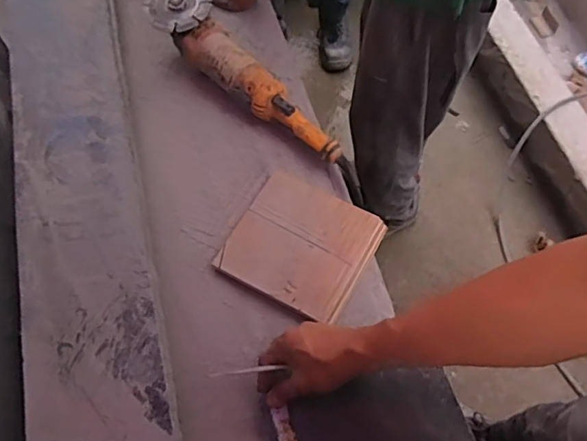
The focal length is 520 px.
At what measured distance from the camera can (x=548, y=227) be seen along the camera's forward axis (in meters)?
1.572

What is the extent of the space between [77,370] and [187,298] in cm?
16.4

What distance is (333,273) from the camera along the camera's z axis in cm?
68.5

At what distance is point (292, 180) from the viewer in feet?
2.465

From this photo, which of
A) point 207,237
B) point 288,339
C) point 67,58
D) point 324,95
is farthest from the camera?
point 324,95

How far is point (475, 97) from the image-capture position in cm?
190.1

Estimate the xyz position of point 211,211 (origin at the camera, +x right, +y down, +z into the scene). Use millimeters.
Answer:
(-116, -12, 754)

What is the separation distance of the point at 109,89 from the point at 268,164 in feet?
0.836

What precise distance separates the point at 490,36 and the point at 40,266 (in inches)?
63.05

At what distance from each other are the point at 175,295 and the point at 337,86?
1.375 meters

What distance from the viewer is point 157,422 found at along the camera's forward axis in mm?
544

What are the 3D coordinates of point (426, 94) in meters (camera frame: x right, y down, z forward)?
(0.266, -0.250, 1.047)

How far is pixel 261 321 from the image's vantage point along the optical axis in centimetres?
67.9

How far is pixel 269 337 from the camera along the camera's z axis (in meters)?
0.666

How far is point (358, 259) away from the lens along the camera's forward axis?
695mm

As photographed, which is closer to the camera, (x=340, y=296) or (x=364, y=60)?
(x=340, y=296)

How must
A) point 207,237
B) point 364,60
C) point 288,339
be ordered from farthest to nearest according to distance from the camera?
1. point 364,60
2. point 207,237
3. point 288,339

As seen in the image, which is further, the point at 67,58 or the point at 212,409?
the point at 67,58

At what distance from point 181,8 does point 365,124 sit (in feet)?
1.520

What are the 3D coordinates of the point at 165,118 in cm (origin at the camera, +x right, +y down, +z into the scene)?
(-19.4, -15.3, 81.6)

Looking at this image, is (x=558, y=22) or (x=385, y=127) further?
(x=558, y=22)

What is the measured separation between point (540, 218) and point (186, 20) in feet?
4.055

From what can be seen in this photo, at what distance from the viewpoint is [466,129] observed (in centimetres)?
178.6
